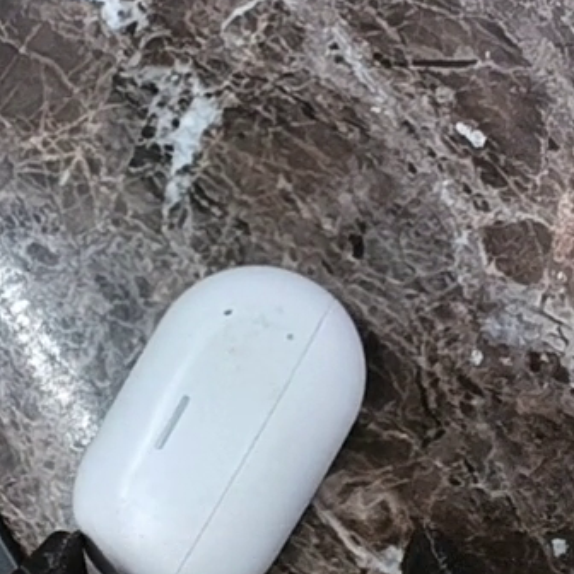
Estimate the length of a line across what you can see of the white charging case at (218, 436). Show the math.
Real size: about 3.7 cm
Opposite edges: (125, 384), (314, 491)
Size in the image = sqrt((314 - 125)^2 + (491 - 384)^2) = 217 px
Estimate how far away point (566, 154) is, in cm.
12.6
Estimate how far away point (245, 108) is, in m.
0.132
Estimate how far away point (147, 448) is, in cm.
9.1
